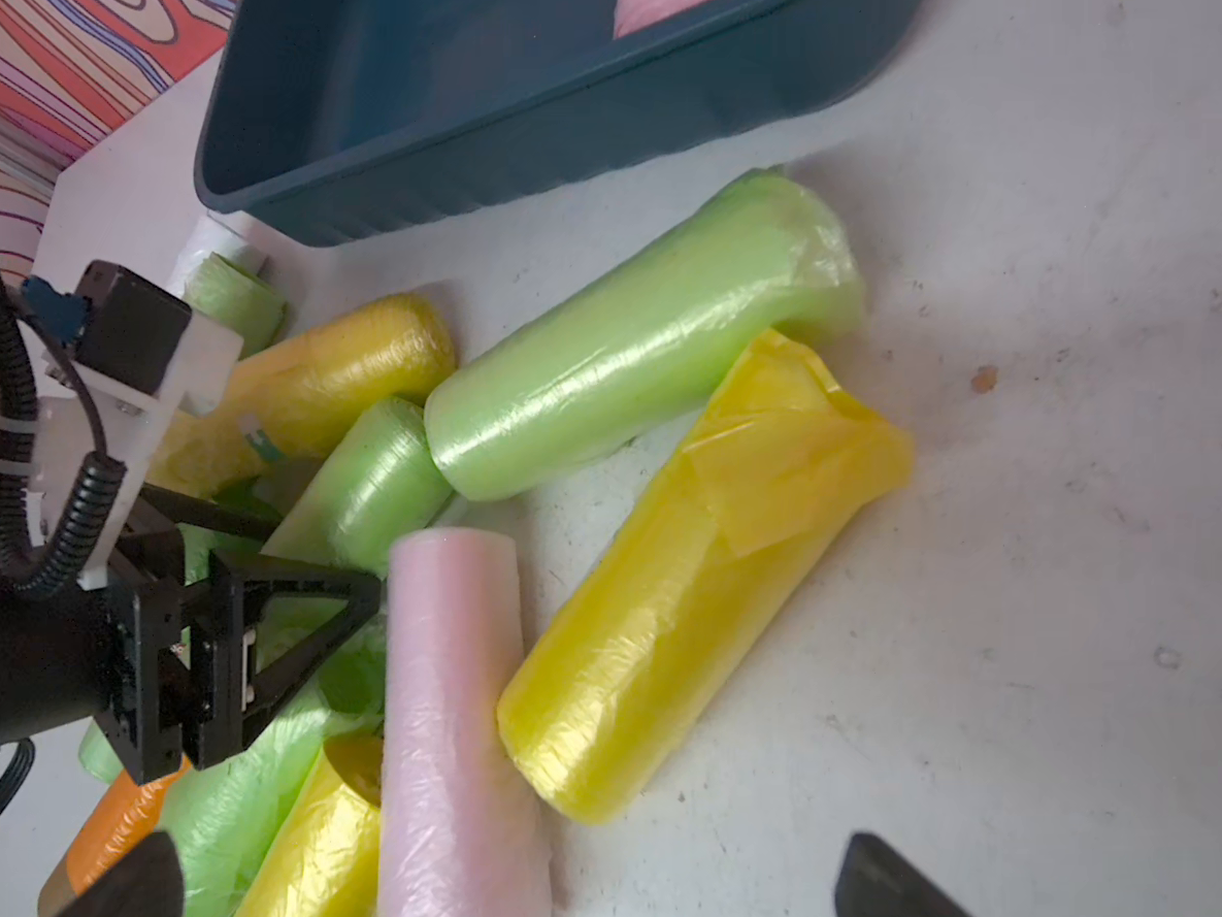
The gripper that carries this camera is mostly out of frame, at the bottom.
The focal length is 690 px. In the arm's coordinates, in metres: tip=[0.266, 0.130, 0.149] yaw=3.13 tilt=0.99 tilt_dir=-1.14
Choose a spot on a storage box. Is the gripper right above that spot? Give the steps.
Storage box: at (568, 138)
Where the gripper would land: (777, 829)
Gap right in the image ≈ -0.037 m
Gap up in the image ≈ 0.232 m
Image right, in the arm's axes = (cos(yaw), sin(yaw)) = (cos(3.13), sin(3.13)) = (-1.000, 0.012)
Image up, in the arm's axes = (-sin(yaw), cos(yaw)) = (-0.012, -1.000)
Move = gap right × image right + gap up × image up = -0.037 × (-1.000, 0.012) + 0.232 × (-0.012, -1.000) = (0.034, -0.232) m
Goal = tip + move = (0.266, 0.130) + (0.034, -0.232) = (0.300, -0.102) m
Distance to move = √(0.034² + (-0.232)²) = 0.234 m
Lined up (within 0.02 m)? 0.234 ≥ 0.02, so no
